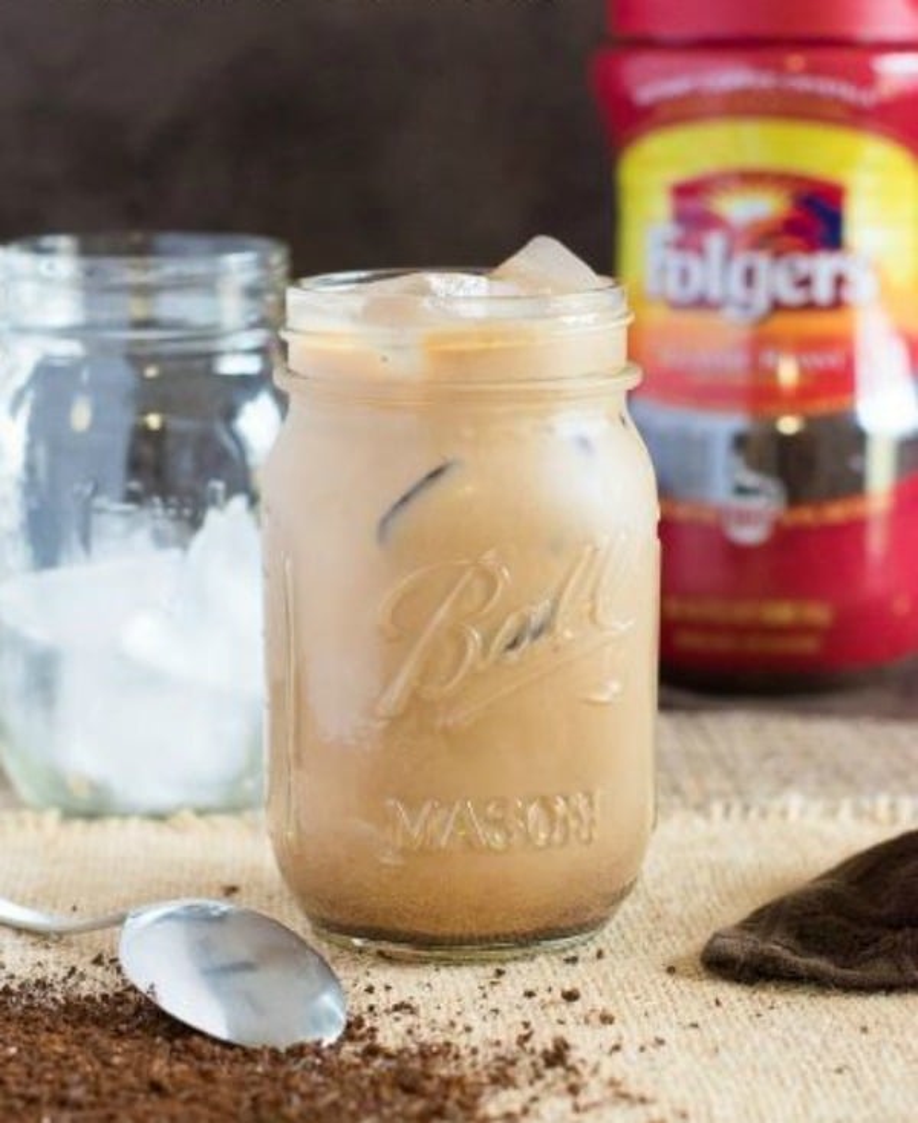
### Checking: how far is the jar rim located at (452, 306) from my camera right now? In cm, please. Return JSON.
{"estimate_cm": 75.7}

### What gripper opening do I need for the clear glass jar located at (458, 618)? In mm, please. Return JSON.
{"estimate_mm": 77}

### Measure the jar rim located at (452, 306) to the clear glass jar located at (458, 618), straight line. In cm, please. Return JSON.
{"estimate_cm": 6.2}

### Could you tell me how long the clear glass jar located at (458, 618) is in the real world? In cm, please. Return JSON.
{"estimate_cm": 13.1}

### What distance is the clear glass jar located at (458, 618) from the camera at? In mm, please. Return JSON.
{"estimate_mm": 760}

